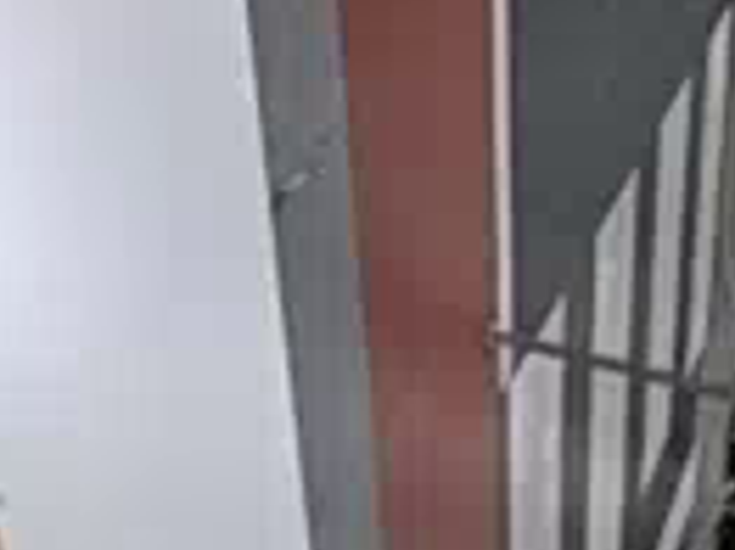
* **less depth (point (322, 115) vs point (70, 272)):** point (70, 272)
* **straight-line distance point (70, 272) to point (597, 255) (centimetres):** 429
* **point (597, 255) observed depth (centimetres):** 467
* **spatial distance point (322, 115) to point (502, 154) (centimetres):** 112
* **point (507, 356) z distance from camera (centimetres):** 392
